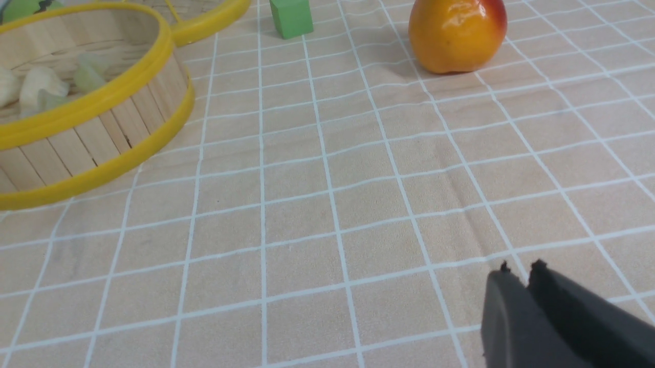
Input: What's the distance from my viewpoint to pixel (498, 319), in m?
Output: Maybe 0.095 metres.
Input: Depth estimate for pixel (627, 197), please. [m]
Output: Around 0.285 metres.
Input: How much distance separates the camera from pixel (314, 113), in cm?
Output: That's 39.5 centimetres.
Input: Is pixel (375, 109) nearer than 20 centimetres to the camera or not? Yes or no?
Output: No
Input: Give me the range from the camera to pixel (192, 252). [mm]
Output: The depth is 298 millimetres.
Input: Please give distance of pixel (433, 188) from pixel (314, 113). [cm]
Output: Around 13.4 centimetres.
